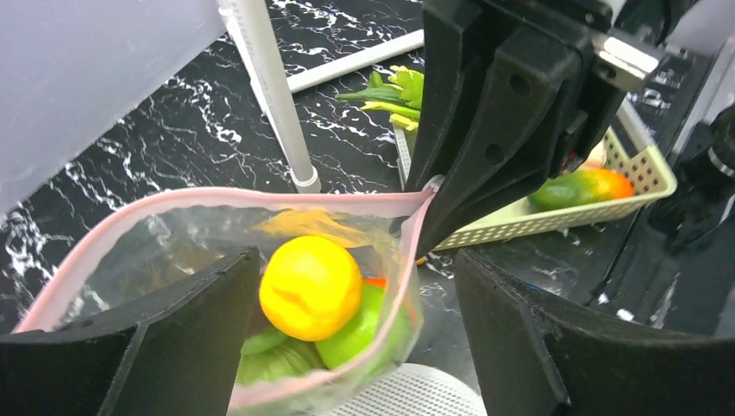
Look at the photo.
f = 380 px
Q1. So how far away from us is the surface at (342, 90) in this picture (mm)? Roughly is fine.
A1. ~609 mm

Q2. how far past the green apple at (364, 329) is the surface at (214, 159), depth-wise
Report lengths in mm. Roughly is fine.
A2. ~293 mm

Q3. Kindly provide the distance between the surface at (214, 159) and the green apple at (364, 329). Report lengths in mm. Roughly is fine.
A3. ~404 mm

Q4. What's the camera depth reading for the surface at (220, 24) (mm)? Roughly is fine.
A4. ~678 mm

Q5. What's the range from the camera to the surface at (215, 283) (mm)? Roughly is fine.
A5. ~106 mm

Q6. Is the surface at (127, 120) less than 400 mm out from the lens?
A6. no

